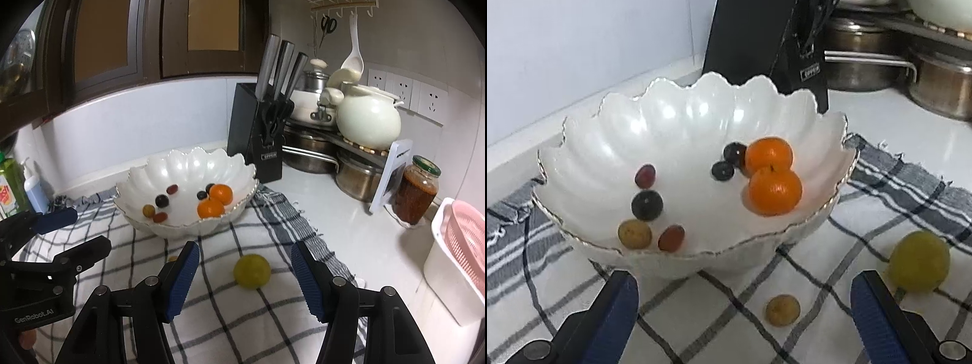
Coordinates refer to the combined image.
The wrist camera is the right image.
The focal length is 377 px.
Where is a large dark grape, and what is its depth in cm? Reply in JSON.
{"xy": [648, 204], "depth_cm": 31.8}
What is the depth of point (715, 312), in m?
0.259
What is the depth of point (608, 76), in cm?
44.3
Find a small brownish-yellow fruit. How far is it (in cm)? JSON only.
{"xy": [781, 309], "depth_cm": 24.2}
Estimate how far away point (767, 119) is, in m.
0.414
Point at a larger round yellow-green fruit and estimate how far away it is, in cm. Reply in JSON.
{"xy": [918, 261], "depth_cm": 24.4}
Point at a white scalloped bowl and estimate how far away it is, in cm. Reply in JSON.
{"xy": [687, 124], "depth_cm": 43.0}
